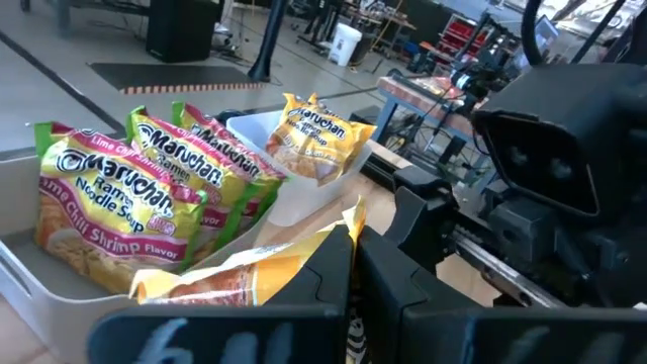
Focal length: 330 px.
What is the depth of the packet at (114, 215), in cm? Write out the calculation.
Physical span ≈ 12.0 cm
Endpoints: (41, 171), (189, 262)
Span in the image = sqrt((189 - 41)^2 + (262 - 171)^2) = 174 px
Distance from the camera = focal length * physical span / span in the image = 330 * 12.0 / 174 = 22.8 cm
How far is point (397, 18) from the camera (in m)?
5.04
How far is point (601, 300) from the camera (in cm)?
12.2
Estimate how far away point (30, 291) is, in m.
0.18
